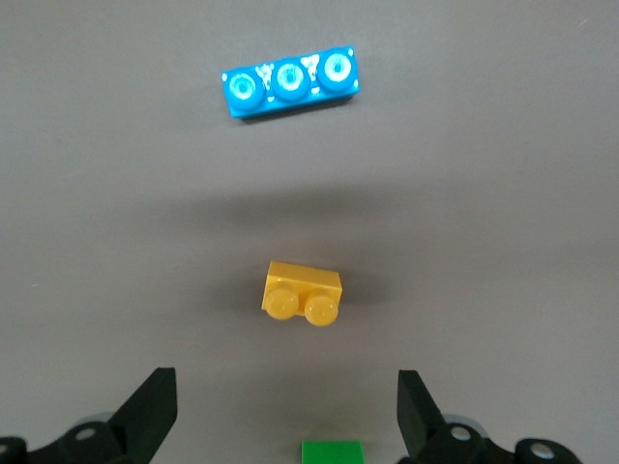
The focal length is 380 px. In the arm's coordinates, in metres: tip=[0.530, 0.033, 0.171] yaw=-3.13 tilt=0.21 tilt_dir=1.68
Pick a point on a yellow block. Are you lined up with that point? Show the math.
Yellow block: pixel (297, 290)
Where the gripper would land: (296, 248)
Gap right in the image ≈ 0.001 m
Gap up in the image ≈ -0.023 m
Image right, in the arm's axes = (cos(yaw), sin(yaw)) = (cos(-3.13), sin(-3.13)) = (-1.000, -0.012)
Image up, in the arm's axes = (-sin(yaw), cos(yaw)) = (0.012, -1.000)
Move = gap right × image right + gap up × image up = 0.001 × (-1.000, -0.012) + (-0.023) × (0.012, -1.000) = (-0.001, 0.023) m
New position = tip + move = (0.530, 0.033) + (-0.001, 0.023) = (0.529, 0.056) m
Distance to move = √((-0.001)² + 0.023²) = 0.023 m
Lined up (within 0.02 m)? 0.023 ≥ 0.02, so no
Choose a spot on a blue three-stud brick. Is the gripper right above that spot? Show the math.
Blue three-stud brick: pixel (291, 82)
Where the gripper would land: (296, 248)
Gap right in the image ≈ 0.002 m
Gap up in the image ≈ 0.133 m
Image right, in the arm's axes = (cos(yaw), sin(yaw)) = (cos(-3.13), sin(-3.13)) = (-1.000, -0.012)
Image up, in the arm's axes = (-sin(yaw), cos(yaw)) = (0.012, -1.000)
Move = gap right × image right + gap up × image up = 0.002 × (-1.000, -0.012) + 0.133 × (0.012, -1.000) = (0.000, -0.133) m
New position = tip + move = (0.530, 0.033) + (0.000, -0.133) = (0.530, -0.100) m
Distance to move = √(0.000² + (-0.133)²) = 0.133 m
Lined up (within 0.02 m)? 0.133 ≥ 0.02, so no
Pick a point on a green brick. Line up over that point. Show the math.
Green brick: pixel (327, 449)
Where the gripper would land: (296, 248)
Gap right in the image ≈ 0.025 m
Gap up in the image ≈ -0.216 m
Image right, in the arm's axes = (cos(yaw), sin(yaw)) = (cos(-3.13), sin(-3.13)) = (-1.000, -0.012)
Image up, in the arm's axes = (-sin(yaw), cos(yaw)) = (0.012, -1.000)
Move = gap right × image right + gap up × image up = 0.025 × (-1.000, -0.012) + (-0.216) × (0.012, -1.000) = (-0.028, 0.216) m
New position = tip + move = (0.530, 0.033) + (-0.028, 0.216) = (0.502, 0.249) m
Distance to move = √((-0.028)² + 0.216²) = 0.218 m
Already lined up (within 0.02 m)? 0.218 ≥ 0.02, so no
